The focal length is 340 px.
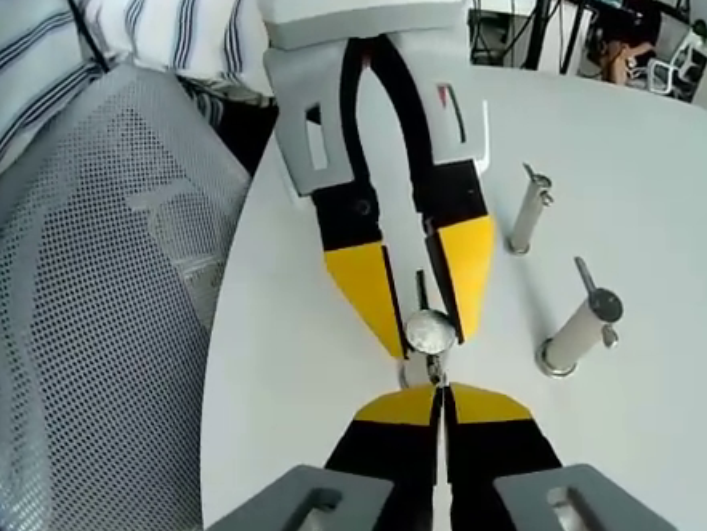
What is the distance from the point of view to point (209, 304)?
0.251 m

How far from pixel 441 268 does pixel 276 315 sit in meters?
0.128

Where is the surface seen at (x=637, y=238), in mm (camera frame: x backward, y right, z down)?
(-215, 236, -19)

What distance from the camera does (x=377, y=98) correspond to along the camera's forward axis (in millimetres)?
384

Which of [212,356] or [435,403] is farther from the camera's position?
[212,356]

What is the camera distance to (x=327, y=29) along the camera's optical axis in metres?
0.101

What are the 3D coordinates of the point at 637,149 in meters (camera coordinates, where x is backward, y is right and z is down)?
(-0.293, 0.341, -0.139)

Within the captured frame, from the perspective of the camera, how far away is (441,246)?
0.385 ft

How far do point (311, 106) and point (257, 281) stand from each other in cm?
14.3

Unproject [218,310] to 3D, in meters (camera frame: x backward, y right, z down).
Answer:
(-0.219, -0.092, 0.031)

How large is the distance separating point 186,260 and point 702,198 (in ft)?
1.752

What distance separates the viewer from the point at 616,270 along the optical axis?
0.658 feet

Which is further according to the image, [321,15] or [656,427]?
[656,427]

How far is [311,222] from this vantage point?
260 mm

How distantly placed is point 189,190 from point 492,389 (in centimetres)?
25.7

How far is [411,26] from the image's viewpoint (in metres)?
0.105

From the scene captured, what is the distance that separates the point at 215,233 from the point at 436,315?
21.1cm

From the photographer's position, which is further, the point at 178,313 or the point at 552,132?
the point at 552,132

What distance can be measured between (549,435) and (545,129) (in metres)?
0.330

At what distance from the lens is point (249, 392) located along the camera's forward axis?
7.21 inches

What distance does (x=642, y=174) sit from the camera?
266mm

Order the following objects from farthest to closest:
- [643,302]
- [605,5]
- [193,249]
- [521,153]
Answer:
[605,5], [521,153], [193,249], [643,302]

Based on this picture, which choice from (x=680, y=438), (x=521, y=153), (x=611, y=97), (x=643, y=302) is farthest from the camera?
(x=611, y=97)
